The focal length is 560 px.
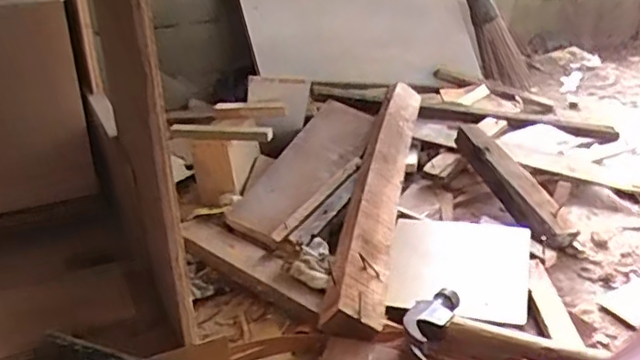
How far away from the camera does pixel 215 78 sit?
148.6cm

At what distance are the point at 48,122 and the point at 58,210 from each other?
13.6 cm

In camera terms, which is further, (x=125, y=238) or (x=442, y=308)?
(x=125, y=238)

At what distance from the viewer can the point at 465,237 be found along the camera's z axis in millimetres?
868

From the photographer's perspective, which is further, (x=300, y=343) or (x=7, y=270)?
(x=7, y=270)

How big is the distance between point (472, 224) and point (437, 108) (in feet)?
1.376

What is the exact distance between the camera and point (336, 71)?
1359 mm

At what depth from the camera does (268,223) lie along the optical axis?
2.728 ft

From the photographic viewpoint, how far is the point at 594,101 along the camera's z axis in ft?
5.297

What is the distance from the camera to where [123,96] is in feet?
2.474

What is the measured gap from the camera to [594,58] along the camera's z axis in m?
1.889

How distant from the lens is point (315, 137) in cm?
101.9

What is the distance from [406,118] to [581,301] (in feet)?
1.538

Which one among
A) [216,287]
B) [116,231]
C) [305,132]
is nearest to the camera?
[216,287]

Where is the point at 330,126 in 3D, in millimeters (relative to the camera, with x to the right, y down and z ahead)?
(20, -101, 1068)

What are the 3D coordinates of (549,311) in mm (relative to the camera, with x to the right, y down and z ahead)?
(307, 175, 754)

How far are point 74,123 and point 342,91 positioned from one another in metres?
0.591

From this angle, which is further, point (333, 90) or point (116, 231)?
point (333, 90)

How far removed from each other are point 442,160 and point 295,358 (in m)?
0.536

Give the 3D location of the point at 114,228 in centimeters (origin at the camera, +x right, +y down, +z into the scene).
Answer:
(-32.0, 7.6, 87.9)

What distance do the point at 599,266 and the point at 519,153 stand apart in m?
0.341

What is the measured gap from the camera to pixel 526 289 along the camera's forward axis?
0.743 m

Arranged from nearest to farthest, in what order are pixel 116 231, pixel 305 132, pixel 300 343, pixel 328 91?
pixel 300 343, pixel 116 231, pixel 305 132, pixel 328 91
